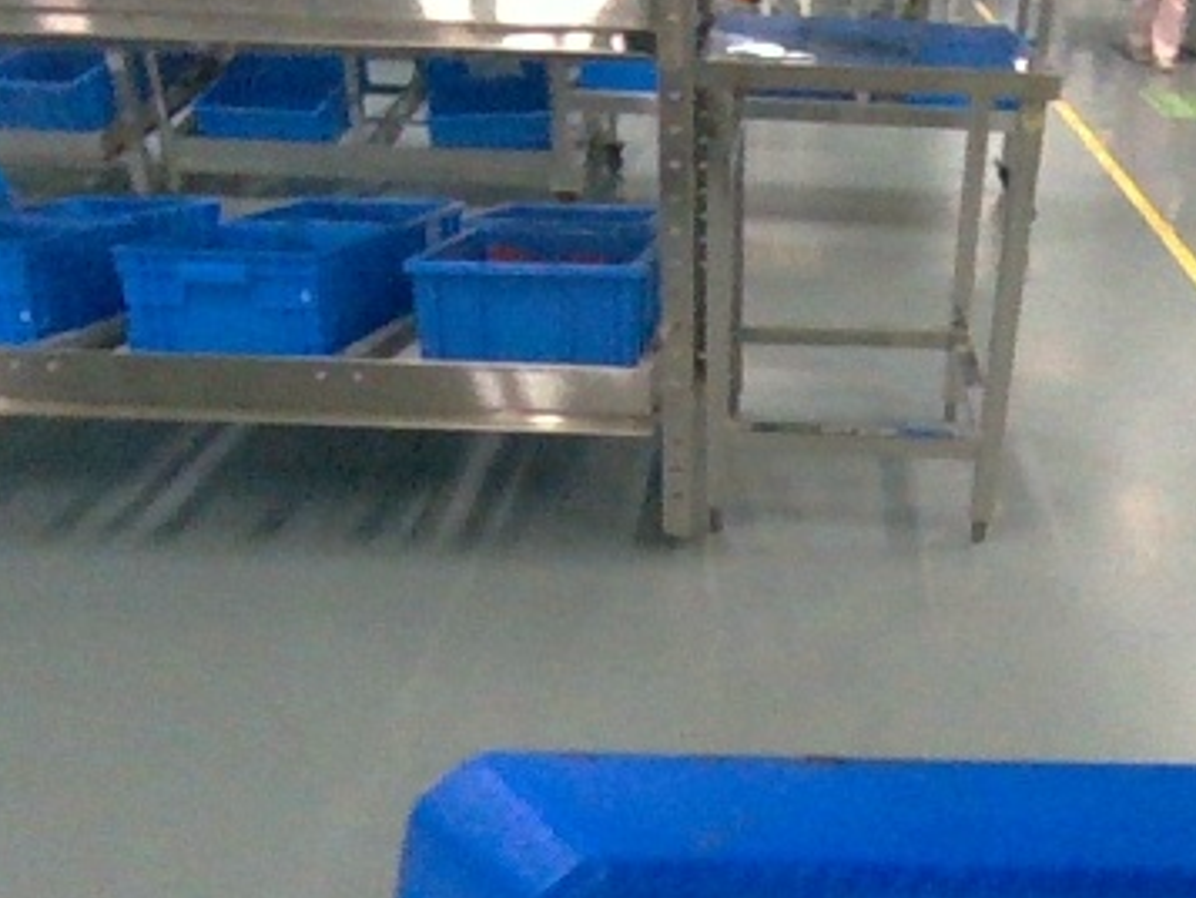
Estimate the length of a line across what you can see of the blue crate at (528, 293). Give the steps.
Physical size ≈ 35.5 cm
Opposite edges: (417, 293), (654, 293)
Size in the image = 654 - 417 = 237 px
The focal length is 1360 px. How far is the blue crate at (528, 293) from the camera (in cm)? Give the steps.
Depth = focal length × physical size / size in the image = 1360 × 35.5 / 237 = 203.7 cm
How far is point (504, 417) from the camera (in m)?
2.075
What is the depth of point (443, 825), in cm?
8.3
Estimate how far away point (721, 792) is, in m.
0.082
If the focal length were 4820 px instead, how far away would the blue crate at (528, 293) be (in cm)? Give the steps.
Depth = focal length × physical size / size in the image = 4820 × 35.5 / 237 = 722.0 cm
